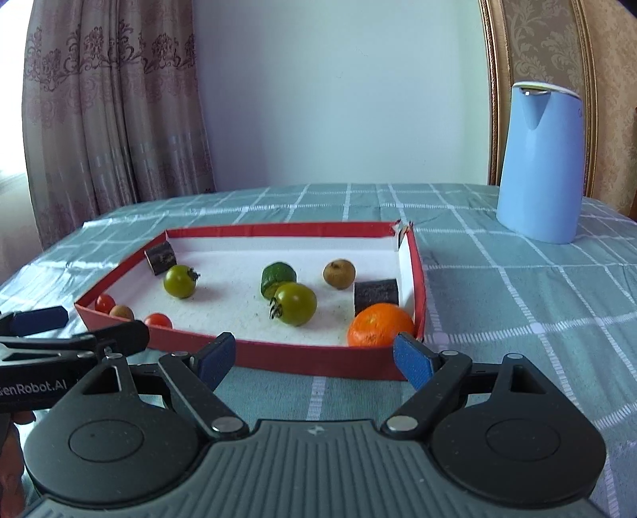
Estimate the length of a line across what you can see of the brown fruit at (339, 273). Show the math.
Real size ≈ 2.7 cm
Endpoints: (333, 286), (346, 259)
Size in the image = √((346 - 333)² + (286 - 259)²) = 30 px
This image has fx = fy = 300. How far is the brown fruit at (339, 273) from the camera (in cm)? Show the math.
Depth = focal length × real size / size in the image = 300 × 2.7 / 30 = 27.0 cm
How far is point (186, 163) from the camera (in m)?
1.222
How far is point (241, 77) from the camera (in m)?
1.081
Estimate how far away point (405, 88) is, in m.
0.887
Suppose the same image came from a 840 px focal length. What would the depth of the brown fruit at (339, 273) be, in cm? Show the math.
Depth = focal length × real size / size in the image = 840 × 2.7 / 30 = 75.6 cm
